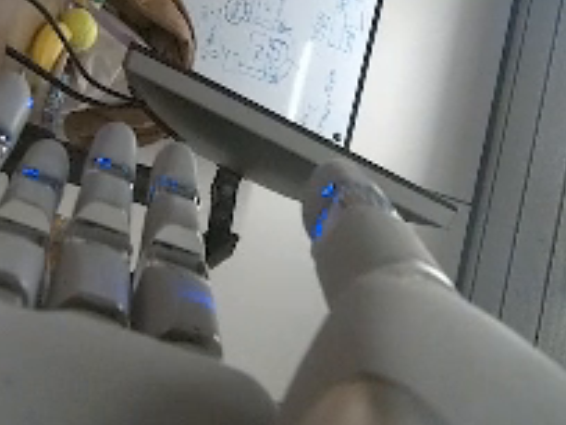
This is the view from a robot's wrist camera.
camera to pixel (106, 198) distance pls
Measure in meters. 0.143
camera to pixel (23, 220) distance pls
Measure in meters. 0.125
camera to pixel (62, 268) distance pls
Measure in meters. 0.116
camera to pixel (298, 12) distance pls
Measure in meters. 2.069
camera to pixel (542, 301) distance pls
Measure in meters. 2.134
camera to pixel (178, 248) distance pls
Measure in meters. 0.138
